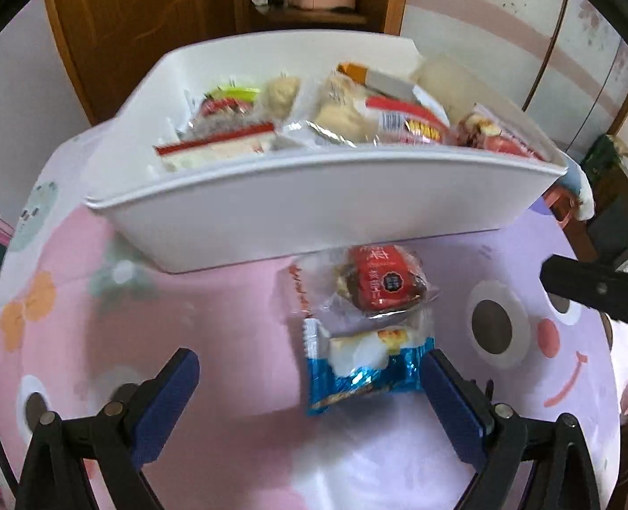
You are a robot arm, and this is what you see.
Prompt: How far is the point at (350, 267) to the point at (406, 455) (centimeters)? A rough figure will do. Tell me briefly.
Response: Around 11 cm, point to point.

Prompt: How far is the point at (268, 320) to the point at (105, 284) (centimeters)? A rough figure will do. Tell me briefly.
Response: Around 13 cm, point to point.

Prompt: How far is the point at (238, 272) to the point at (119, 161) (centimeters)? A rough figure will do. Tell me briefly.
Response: Around 11 cm, point to point.

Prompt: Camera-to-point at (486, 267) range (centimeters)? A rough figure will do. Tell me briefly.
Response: It's 18 cm away.

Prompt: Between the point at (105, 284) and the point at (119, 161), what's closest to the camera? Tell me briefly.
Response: The point at (119, 161) is closer to the camera.

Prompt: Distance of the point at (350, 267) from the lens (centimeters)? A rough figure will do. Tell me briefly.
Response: The camera is 15 cm from the point at (350, 267).

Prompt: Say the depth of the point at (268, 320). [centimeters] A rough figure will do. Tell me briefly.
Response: It's about 16 cm away.

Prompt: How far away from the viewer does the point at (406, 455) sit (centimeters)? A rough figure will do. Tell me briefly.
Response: Roughly 12 cm from the viewpoint.

